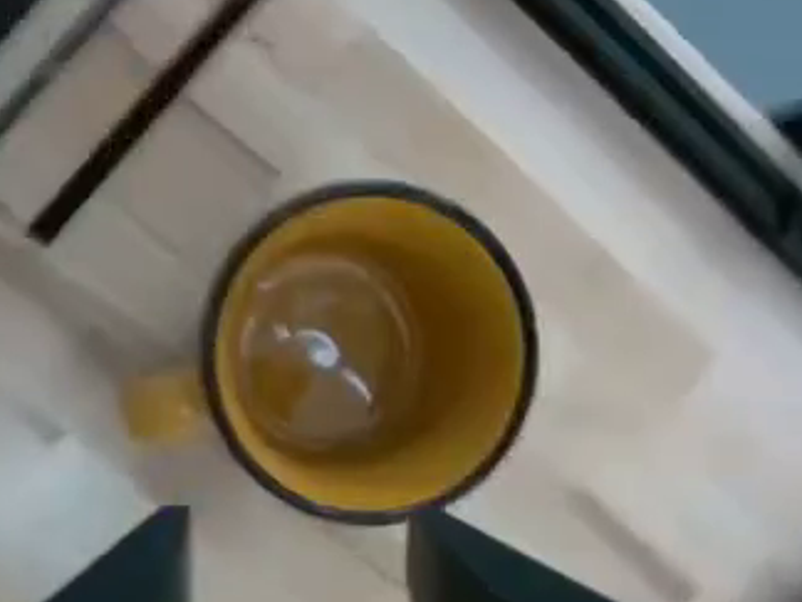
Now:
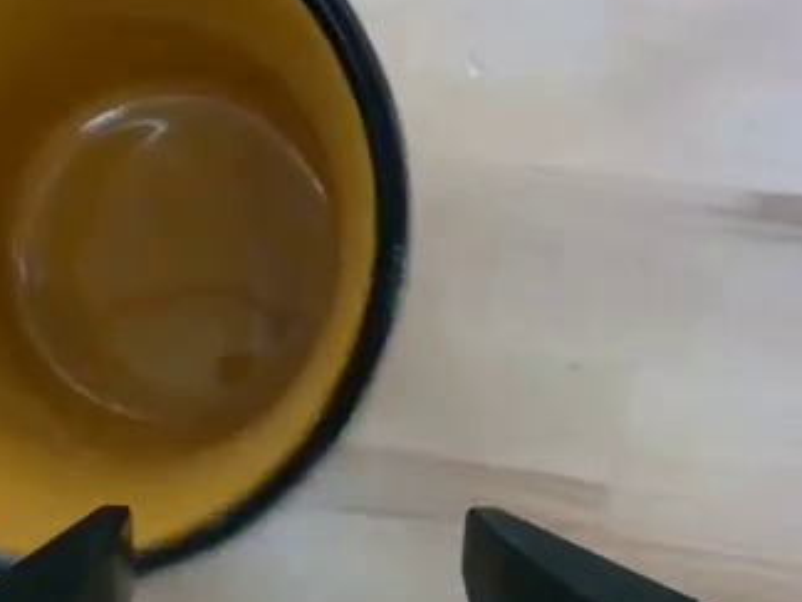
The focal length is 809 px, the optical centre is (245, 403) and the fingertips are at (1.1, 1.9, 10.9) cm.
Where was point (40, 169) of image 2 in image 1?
[299, 262]
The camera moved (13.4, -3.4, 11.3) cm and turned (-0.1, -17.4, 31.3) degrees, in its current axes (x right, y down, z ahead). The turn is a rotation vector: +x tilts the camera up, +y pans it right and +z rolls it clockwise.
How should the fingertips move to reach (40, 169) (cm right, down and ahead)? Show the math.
Same point in image 1: (299, 262)
Lens distortion: small
Corrected for the turn = (299, 262) rotated by (0.1, 17.4, -31.3) degrees = (457, 177)
Parallax in x = 457 - 40 = 417 px
Pixels from centre = 457 - 245 = 212 px
Depth = (focal length * move right - pixels from centre * move ahead) / parallax = (809 * 13.4 - 212 * 11.3) / 417 = (10840.6 - 2395.6) / 417 = 8445 / 417 = 20.3 cm
Right of the camera = (x - centre x) * depth / focal length = (40 - 245) * 20.3 / 809 = -5.1 cm
Down from the camera = (y - centre y) * depth / focal length = (169 - 403) * 20.3 / 809 = -5.9 cm
Offset = (right, down, depth) - fingertips = (-5.1, -5.9, 20.3) - (1.1, 1.9, 10.9) = (-6.2, -7.8, 9.4) cm
Between the fingers? no
